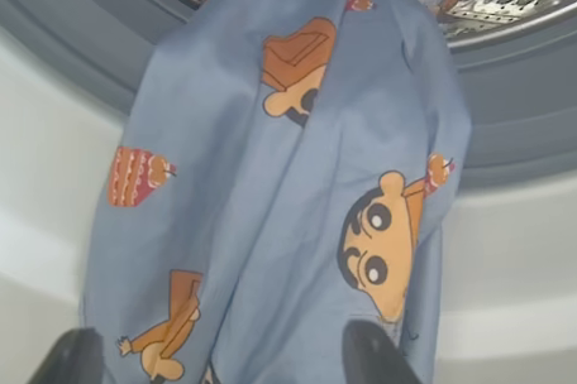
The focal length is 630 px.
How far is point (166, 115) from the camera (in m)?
0.197
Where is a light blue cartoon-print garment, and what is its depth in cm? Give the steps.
Position in the image: (282, 183)
Opposite edges: (96, 217), (439, 271)
Size in the image = √((439 − 96)² + (271 − 217)²) = 347 px
True size ≈ 11.6 cm
Distance from the camera = focal length × true size / size in the image = 630 × 11.6 / 347 = 21.1 cm
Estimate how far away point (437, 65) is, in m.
0.212
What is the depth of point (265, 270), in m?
0.192
